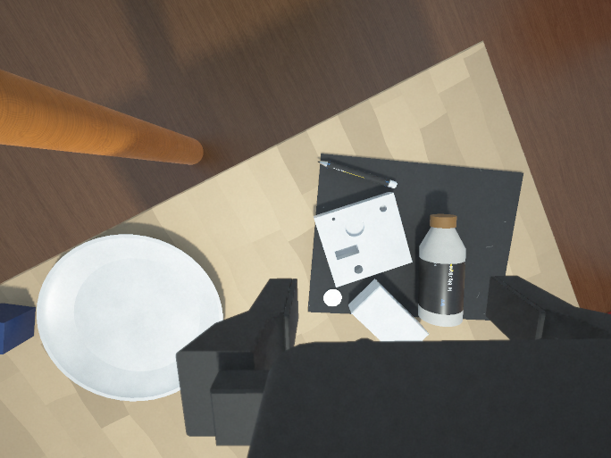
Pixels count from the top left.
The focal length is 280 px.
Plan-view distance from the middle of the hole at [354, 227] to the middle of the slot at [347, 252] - 1.3 in
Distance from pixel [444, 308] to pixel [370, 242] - 4.5 in
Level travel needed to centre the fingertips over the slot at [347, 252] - 2.2 in
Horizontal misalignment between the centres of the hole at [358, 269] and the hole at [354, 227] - 2.1 in
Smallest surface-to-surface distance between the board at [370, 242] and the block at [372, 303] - 0.5 in
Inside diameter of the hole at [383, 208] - 0.4 in
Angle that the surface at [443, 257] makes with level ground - 23°
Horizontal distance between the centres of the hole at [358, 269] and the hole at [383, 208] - 3.2 in
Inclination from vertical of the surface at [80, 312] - 90°
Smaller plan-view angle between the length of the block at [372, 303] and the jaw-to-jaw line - 46°
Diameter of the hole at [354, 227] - 0.9 in
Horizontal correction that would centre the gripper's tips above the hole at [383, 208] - 2.7 in
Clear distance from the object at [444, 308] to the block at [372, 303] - 0.3 in
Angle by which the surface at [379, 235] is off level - 0°
